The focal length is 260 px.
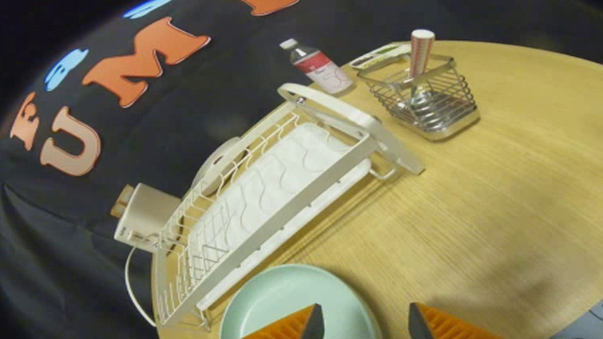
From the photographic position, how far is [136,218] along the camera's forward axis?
511 mm

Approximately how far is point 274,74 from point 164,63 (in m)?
0.356

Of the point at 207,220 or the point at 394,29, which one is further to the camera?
the point at 394,29

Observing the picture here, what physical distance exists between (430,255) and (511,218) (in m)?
0.075

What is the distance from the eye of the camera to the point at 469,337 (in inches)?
2.77

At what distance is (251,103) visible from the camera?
80.4 centimetres

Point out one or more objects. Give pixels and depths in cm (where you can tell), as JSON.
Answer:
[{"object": "handle", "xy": [421, 50]}, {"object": "small bottle", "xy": [319, 66], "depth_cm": 49.4}, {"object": "wooden table", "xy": [514, 194]}, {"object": "white dish rack", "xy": [267, 202]}, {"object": "wire basket", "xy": [426, 94]}]

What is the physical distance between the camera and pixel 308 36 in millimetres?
722

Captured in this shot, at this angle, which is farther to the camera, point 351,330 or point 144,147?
point 144,147

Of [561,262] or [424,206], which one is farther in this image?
[424,206]

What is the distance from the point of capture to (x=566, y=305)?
7.8 centimetres

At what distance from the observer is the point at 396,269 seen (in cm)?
18.6

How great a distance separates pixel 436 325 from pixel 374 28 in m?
0.915

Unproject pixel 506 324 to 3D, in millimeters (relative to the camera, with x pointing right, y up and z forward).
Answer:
(131, -110, 101)

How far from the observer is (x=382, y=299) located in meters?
0.176

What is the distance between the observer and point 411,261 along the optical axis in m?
0.182

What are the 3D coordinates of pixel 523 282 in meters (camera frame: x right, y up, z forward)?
(0.148, -0.081, 0.113)

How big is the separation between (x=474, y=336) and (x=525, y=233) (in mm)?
118
